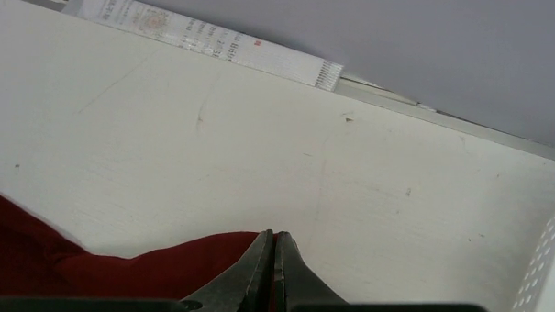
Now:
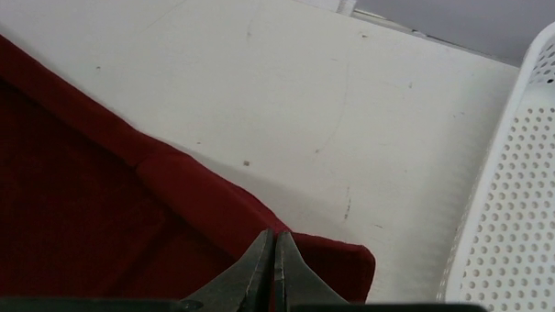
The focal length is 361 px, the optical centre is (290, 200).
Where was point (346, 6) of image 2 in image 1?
[329, 74]
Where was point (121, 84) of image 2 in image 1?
[42, 189]
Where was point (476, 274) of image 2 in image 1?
out of view
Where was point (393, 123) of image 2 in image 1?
[381, 249]
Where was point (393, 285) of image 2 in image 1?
out of view
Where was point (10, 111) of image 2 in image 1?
out of view
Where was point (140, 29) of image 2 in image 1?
[72, 114]
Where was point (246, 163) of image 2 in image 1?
hidden
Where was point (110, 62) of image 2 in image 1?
[32, 159]
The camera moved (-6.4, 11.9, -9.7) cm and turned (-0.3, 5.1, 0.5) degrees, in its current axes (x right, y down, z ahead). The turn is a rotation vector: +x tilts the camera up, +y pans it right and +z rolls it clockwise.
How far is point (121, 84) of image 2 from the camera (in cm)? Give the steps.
In image 1: (42, 189)
Lens distortion: small
Without the rotation = (42, 189) rotated by (0.3, -5.1, -0.5) degrees = (-9, 189)
Shift in x = -9 - 121 = -130 px
Pixels from centre = -9 - 290 = -299 px
Depth = (focal length * move right - pixels from centre * move ahead) / shift = (361 * (-6.4) - (-299) * (-9.7)) / (-130) = (-2310.4 - 2900.3) / (-130) = -5210.7 / (-130) = 40.1 cm
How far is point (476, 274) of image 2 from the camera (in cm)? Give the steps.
In image 1: out of view, so can't triangulate
Estimated depth: about 33.0 cm
